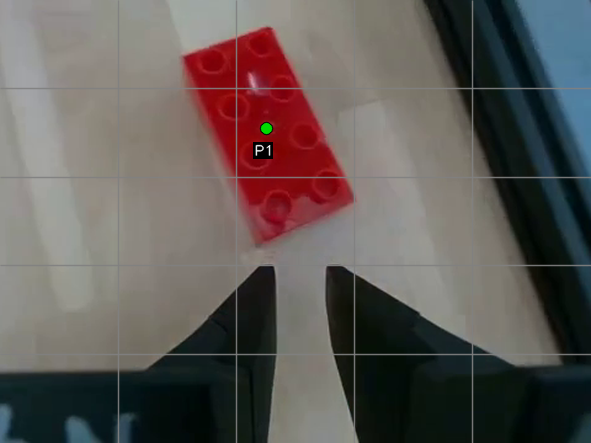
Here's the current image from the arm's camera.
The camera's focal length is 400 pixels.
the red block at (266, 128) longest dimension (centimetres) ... 6
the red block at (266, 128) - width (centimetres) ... 3
